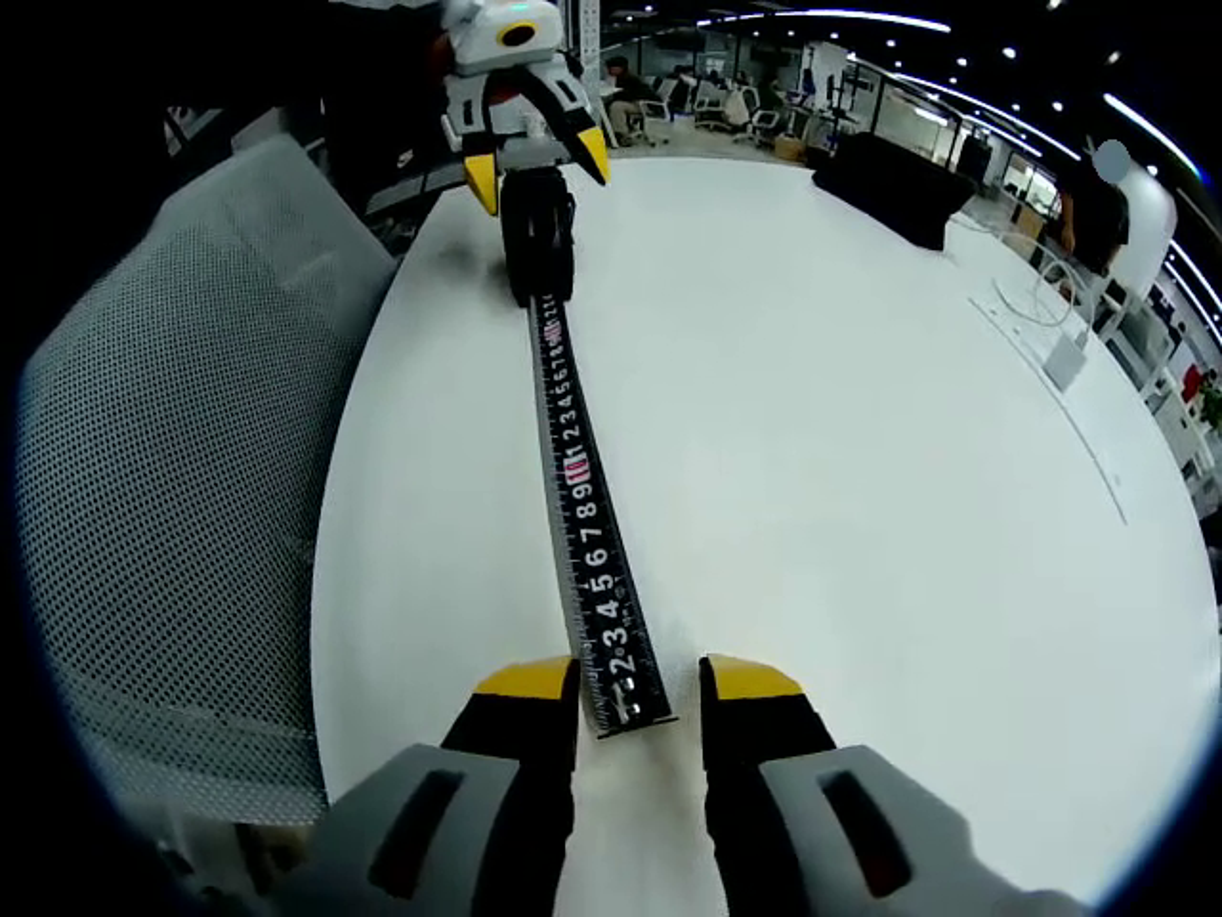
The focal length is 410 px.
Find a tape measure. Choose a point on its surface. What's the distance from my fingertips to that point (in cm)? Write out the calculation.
Where the fingertips would meet: pixel (638, 655), depth ≈ 12.5 cm
Tape measure: pixel (608, 631), depth ≈ 12.7 cm
Ahead = object depth − fingertip depth = 12.7 − 12.5 = 0.2 cm
Right of the fingertips ≈ -1.0 cm
Down from the fingertips ≈ -0.8 cm
Straight-line distance = √(ahead² + right² + down²) = √(0.2² + (-1.0)² + (-0.8)²) = 1.3 cm
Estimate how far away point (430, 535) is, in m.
0.159
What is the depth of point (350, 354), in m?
0.256
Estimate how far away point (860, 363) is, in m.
0.217
